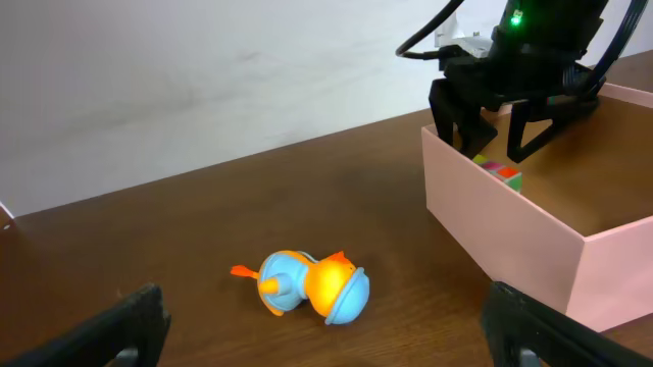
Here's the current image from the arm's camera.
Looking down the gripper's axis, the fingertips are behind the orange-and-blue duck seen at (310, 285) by 136 mm.
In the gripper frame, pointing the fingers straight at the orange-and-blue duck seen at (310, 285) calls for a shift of 14 mm to the left and 121 mm down.
